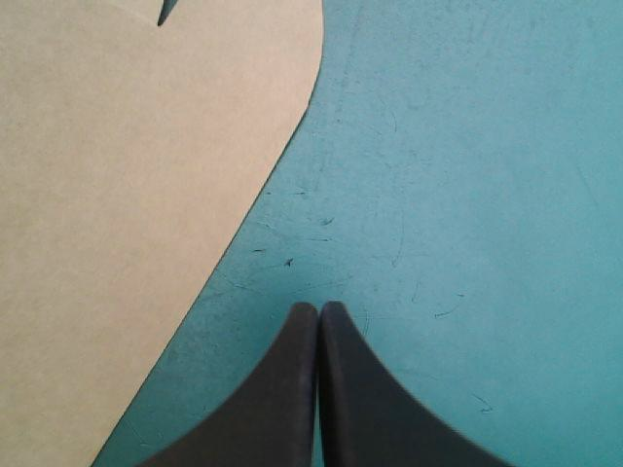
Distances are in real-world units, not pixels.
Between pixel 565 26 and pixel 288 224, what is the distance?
0.718ft

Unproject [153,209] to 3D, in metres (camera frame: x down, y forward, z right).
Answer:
(-0.001, 0.278, -0.091)

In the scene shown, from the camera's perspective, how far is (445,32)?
307 mm

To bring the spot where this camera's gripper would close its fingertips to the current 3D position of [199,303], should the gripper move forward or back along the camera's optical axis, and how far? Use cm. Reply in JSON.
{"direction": "forward", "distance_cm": 15.1}

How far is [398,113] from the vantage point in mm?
297

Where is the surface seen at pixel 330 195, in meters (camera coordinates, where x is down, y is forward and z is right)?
(-0.009, 0.287, 0.012)

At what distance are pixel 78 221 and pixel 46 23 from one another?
4.78 inches

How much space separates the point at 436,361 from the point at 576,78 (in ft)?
0.65

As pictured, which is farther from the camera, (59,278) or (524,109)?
(524,109)

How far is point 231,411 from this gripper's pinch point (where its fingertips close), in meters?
0.05

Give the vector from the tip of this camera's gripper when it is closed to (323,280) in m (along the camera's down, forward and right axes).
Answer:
(0.009, 0.158, 0.006)

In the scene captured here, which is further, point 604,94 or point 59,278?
point 604,94

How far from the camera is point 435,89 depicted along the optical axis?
0.987ft

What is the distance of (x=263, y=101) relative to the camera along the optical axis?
29.3cm

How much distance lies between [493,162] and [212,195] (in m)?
0.17

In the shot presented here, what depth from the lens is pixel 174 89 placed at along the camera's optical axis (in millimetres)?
290

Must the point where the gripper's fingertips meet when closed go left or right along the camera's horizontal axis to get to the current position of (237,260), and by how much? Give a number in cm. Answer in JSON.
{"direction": "left", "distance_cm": 4.4}

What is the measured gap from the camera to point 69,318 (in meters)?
0.27

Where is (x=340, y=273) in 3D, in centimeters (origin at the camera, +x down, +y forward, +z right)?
(3.7, 28.1, 1.7)

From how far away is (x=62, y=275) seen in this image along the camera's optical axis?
268 millimetres

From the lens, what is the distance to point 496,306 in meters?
0.28

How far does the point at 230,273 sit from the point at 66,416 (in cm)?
11.3

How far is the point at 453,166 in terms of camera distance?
0.29 m

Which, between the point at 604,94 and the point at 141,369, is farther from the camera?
the point at 604,94

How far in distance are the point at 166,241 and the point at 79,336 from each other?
0.223 feet
